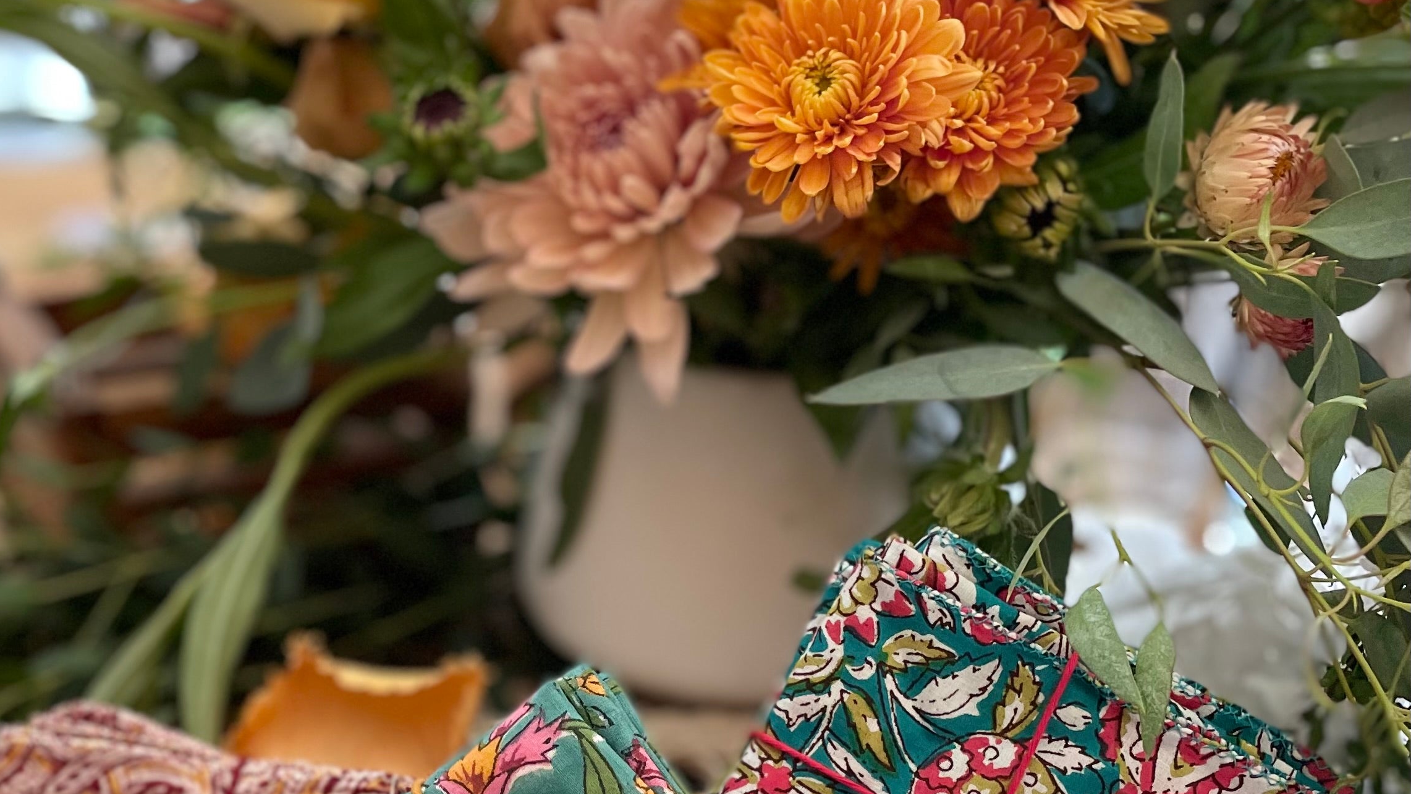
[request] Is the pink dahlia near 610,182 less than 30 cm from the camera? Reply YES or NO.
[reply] NO
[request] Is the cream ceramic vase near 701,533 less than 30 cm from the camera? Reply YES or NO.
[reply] NO
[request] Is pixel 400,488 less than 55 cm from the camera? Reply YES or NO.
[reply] NO
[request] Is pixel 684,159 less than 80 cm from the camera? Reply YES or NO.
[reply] YES
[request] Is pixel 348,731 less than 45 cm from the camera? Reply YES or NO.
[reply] NO
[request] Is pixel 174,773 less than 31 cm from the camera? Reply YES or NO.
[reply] NO
